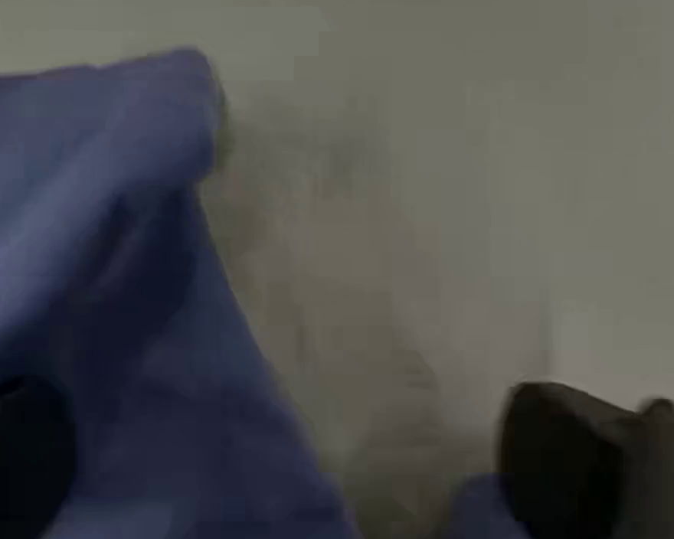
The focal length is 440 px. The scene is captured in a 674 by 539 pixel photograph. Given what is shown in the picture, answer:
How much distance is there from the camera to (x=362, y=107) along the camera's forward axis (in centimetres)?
14.2

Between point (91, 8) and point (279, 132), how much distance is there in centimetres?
9.2

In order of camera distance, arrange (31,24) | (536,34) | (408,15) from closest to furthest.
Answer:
(31,24)
(408,15)
(536,34)

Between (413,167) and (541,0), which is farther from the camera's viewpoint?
(541,0)

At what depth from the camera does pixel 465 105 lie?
0.15 meters

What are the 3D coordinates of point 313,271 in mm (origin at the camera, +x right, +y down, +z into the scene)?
(-7, 1, 123)

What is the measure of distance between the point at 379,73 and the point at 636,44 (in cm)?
20.4

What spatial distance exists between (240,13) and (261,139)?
0.06m

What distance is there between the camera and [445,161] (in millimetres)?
145

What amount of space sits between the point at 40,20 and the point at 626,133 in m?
0.27

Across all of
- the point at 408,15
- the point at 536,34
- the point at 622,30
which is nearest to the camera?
the point at 408,15

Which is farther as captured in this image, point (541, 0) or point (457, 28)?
point (541, 0)

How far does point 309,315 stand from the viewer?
0.392 ft

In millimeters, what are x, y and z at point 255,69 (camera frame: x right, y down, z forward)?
(-27, -67, 134)

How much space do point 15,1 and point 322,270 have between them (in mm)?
161

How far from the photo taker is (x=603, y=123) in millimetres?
178

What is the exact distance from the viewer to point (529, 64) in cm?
17.3

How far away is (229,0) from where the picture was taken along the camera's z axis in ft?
0.46

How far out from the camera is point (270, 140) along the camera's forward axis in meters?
0.13

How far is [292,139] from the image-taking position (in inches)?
5.17

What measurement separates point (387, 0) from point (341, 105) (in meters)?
0.07

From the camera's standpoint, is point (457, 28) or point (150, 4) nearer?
point (150, 4)

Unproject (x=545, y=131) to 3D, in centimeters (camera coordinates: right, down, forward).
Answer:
(8.9, -5.4, 16.4)
